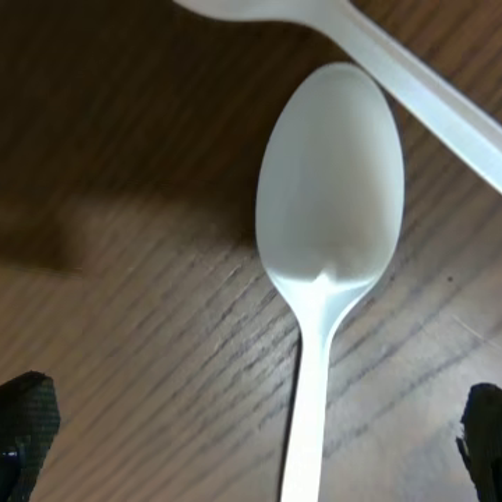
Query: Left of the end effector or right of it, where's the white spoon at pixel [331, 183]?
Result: Right
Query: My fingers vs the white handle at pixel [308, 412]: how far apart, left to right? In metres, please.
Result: 0.016 m right
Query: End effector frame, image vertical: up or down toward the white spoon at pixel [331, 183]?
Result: Up
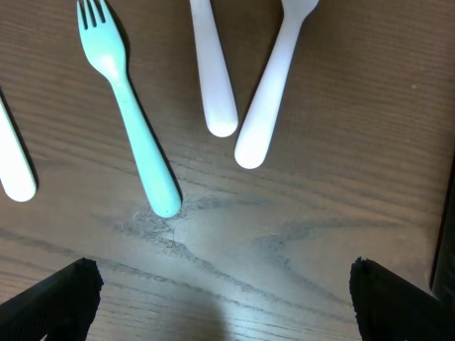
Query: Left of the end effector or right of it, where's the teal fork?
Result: Left
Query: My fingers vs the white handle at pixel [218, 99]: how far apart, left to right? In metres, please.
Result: 0.002 m left
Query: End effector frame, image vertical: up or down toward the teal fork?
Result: Up
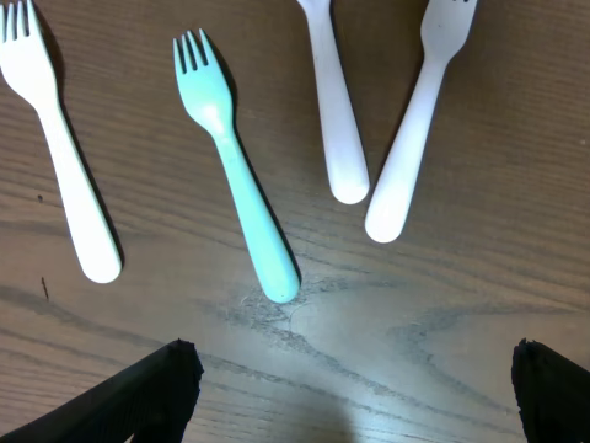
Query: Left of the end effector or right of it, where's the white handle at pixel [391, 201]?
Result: Right
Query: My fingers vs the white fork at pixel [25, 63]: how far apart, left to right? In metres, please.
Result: 0.174 m left
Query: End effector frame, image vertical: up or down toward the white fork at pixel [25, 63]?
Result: Up
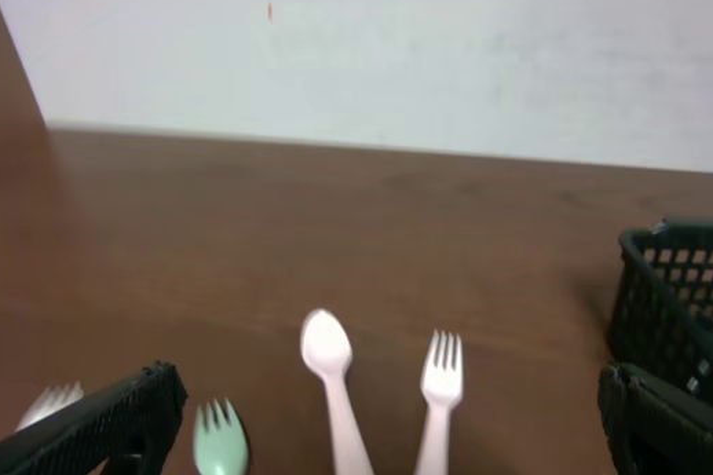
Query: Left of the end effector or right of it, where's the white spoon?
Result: Left
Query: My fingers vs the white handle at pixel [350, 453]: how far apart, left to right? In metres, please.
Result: 0.019 m left
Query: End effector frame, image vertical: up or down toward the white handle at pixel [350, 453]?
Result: Down
